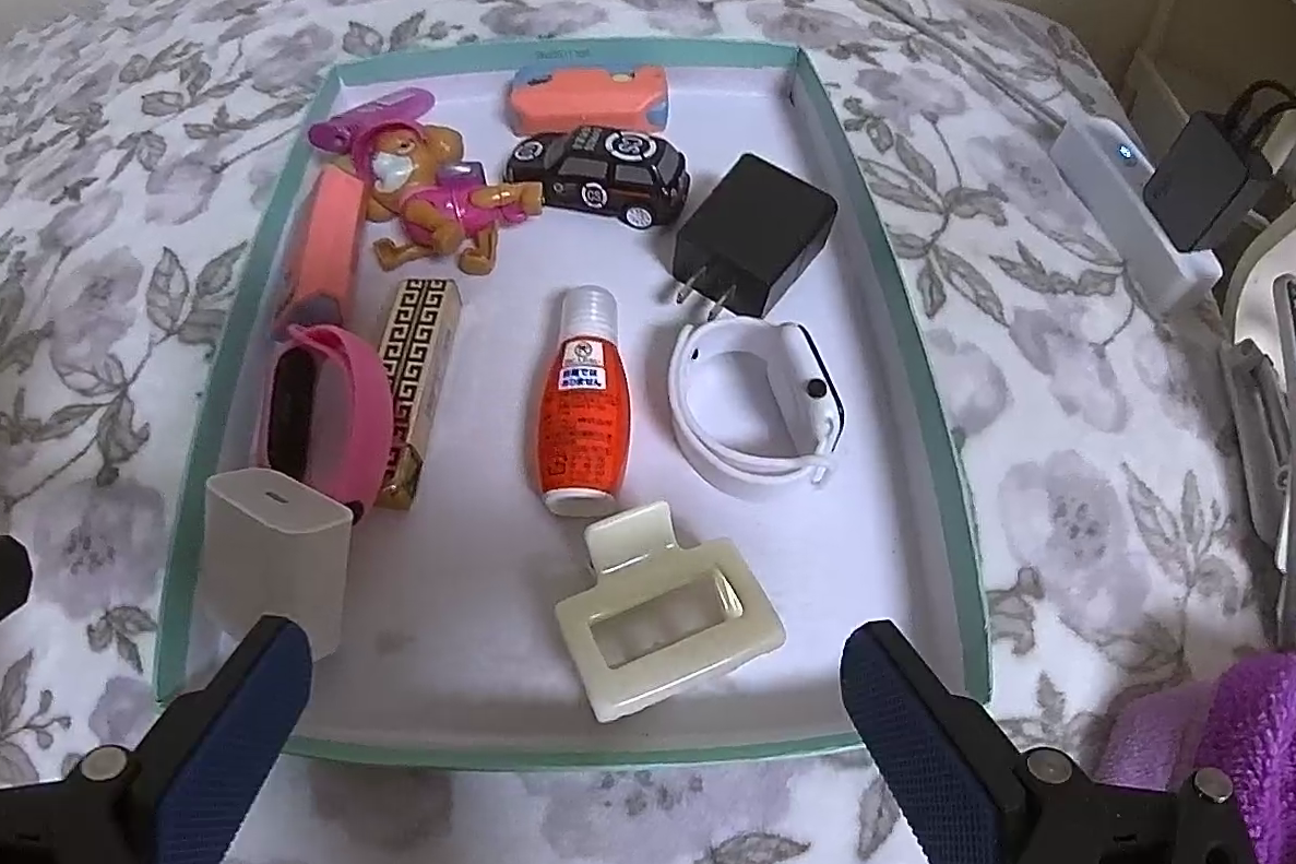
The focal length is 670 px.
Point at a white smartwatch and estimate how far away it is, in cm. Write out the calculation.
Position in the image: (804, 386)
Endpoints: (673, 420), (836, 388)
Apparent size = sqrt((836 - 673)**2 + (420 - 388)**2) = 166 px
Physical size ~ 4.8 cm
Depth = focal length * physical size / apparent size = 670 * 4.8 / 166 = 19.4 cm
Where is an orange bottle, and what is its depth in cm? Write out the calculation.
Position in the image: (585, 405)
Endpoints: (541, 398), (631, 405)
Apparent size = sqrt((631 - 541)**2 + (405 - 398)**2) = 90 px
Physical size ~ 2.7 cm
Depth = focal length * physical size / apparent size = 670 * 2.7 / 90 = 20.1 cm
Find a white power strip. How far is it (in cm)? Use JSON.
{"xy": [1101, 164], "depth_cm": 24.8}
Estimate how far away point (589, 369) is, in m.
0.20
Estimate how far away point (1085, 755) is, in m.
0.15
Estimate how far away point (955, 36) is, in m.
0.34
